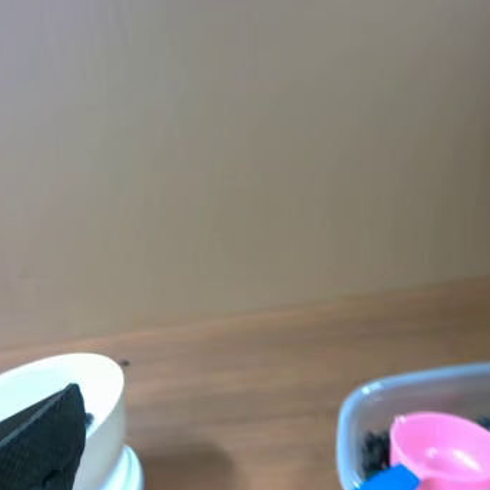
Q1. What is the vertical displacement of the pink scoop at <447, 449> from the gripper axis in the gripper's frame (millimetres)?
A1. 188 down

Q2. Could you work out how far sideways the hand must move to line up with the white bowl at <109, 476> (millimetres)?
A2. 155 to the left

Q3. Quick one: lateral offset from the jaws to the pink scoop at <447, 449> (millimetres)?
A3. 93 to the right

